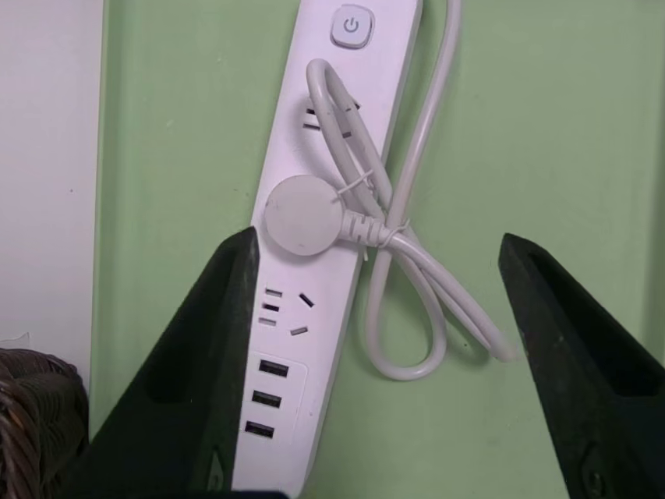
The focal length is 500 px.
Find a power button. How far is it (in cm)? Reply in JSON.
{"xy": [353, 16], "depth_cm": 20.6}
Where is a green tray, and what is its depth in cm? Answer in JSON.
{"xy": [557, 155], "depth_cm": 23.0}
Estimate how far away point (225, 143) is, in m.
0.25
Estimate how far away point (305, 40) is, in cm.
21.0
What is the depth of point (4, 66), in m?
0.26
